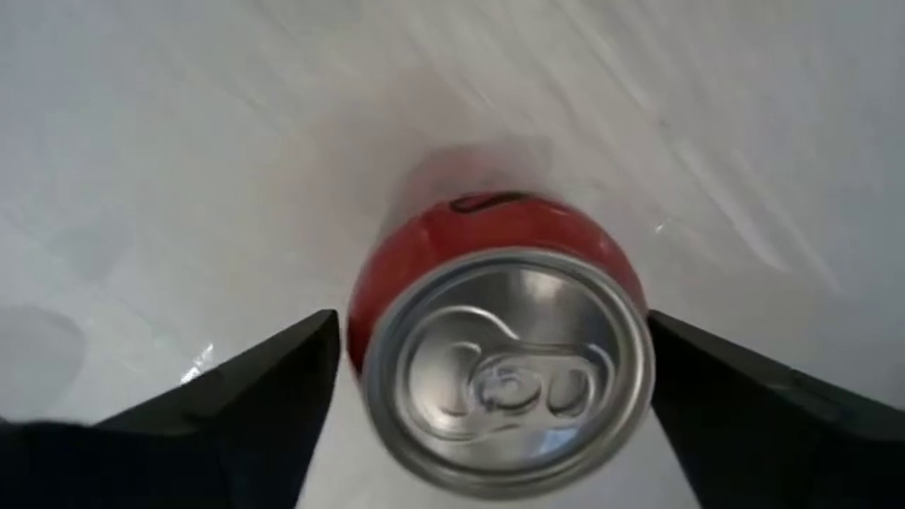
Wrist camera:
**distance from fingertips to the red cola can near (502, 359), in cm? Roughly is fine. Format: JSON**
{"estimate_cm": 2}

